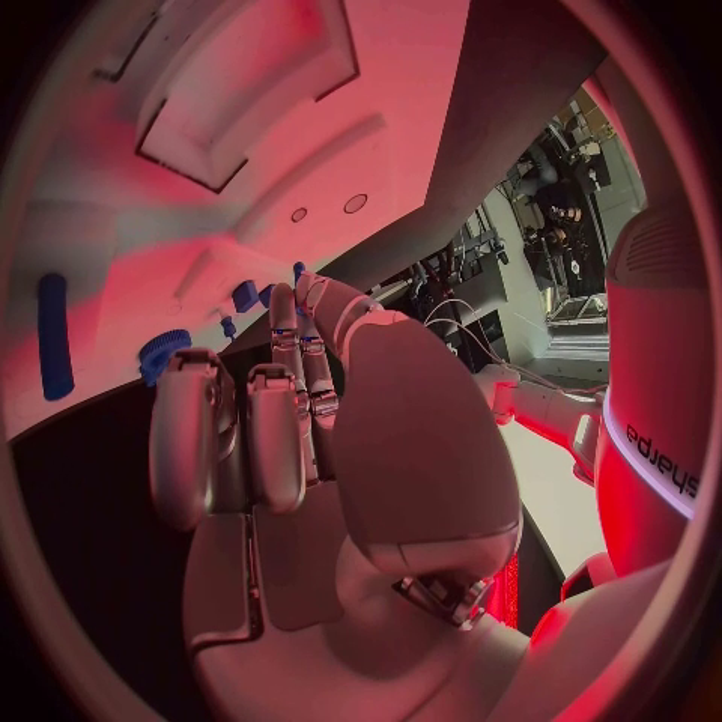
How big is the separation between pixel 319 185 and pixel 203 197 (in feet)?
0.227

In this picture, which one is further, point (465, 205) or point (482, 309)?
point (482, 309)

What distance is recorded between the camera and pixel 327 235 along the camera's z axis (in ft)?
0.583

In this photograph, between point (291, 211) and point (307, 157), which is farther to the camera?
point (291, 211)

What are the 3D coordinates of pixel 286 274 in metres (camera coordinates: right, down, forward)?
(-0.076, -0.075, 0.208)

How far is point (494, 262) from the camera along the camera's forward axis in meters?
1.233

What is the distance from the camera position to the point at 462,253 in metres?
1.219

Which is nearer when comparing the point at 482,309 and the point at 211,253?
the point at 211,253

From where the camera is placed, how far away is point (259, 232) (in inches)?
4.72

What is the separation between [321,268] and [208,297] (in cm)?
14.8

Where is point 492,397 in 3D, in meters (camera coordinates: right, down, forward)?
(0.326, 0.073, 0.413)

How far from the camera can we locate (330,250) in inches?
8.54

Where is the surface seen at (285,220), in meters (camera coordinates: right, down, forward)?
(-0.049, -0.077, 0.123)

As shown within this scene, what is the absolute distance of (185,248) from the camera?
0.299ft

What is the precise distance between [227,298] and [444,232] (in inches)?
18.14

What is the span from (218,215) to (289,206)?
45 mm

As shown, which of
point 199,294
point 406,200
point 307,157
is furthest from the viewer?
point 406,200

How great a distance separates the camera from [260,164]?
77 millimetres

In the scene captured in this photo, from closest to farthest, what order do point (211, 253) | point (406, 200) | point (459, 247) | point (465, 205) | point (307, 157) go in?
point (307, 157) < point (211, 253) < point (406, 200) < point (465, 205) < point (459, 247)

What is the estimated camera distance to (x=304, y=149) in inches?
3.24

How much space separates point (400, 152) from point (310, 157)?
7.3cm

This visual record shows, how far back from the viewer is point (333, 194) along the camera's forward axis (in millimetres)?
125
